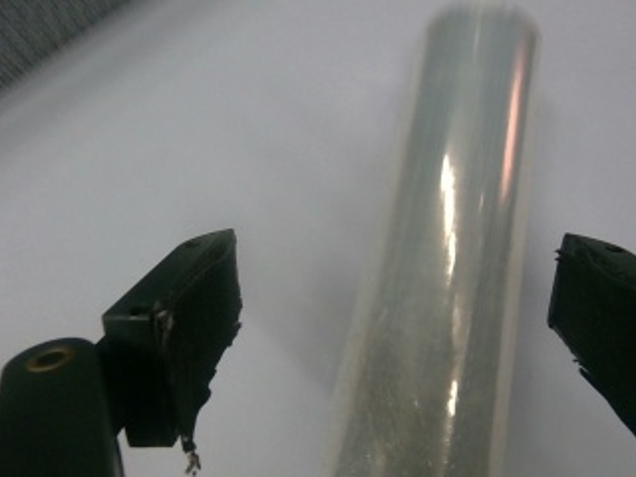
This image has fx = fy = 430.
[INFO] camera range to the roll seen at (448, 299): 13 cm
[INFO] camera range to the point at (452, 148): 16 cm
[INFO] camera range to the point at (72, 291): 21 cm
